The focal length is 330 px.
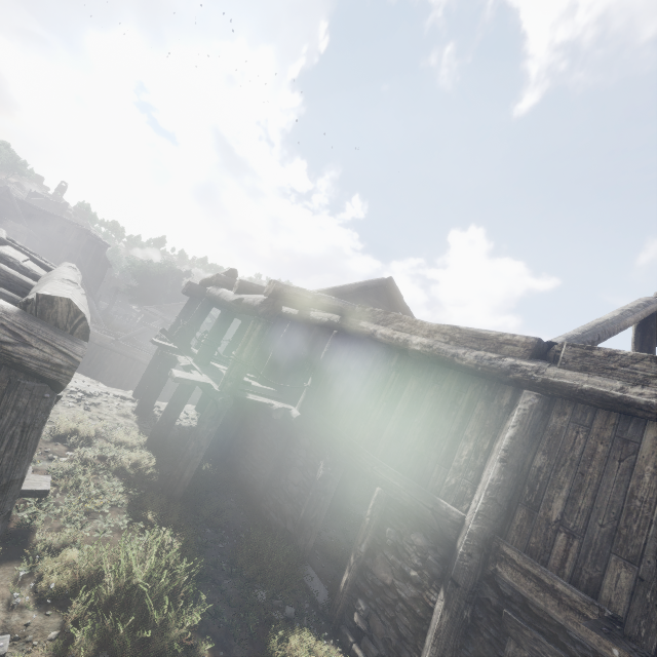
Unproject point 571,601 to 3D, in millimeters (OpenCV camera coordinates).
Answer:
(2691, 3021, 3641)

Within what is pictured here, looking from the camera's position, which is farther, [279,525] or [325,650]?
[279,525]

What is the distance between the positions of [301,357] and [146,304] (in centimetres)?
5390

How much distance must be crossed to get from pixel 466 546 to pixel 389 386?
298 cm

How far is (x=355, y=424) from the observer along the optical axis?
6926 mm

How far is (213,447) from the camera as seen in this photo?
10359mm

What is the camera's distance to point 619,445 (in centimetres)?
394

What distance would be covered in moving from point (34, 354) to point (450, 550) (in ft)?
17.8

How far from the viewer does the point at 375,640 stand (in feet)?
16.0

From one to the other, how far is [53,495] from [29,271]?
12.7 ft

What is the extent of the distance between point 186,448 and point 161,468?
5.53 ft

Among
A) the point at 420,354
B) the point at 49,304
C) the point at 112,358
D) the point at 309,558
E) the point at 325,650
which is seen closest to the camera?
the point at 49,304

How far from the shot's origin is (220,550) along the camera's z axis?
6.02 meters

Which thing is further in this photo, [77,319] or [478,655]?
[478,655]

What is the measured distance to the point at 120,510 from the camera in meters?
5.93

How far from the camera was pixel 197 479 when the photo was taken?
8133mm

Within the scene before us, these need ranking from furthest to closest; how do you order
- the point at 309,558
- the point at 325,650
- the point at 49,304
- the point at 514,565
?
1. the point at 309,558
2. the point at 325,650
3. the point at 514,565
4. the point at 49,304

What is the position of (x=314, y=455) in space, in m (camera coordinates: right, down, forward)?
(-0.31, 2.85, 7.38)

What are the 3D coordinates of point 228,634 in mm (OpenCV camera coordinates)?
(-1362, 4169, 4469)

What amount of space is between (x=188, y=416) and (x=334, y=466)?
7.76m

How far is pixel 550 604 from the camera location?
12.3 ft

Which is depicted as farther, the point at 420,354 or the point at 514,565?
the point at 420,354

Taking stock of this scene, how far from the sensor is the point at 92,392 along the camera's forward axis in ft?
34.9
